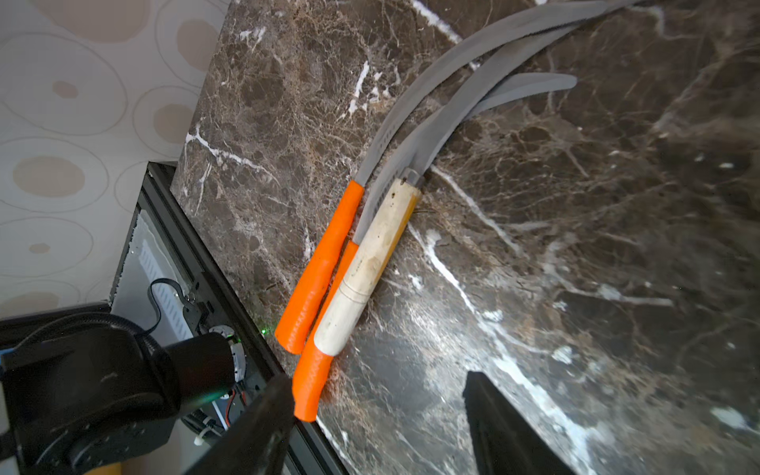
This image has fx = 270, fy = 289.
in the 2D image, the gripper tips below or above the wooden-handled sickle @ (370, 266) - below
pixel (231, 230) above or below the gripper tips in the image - above
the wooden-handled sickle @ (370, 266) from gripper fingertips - 92 mm
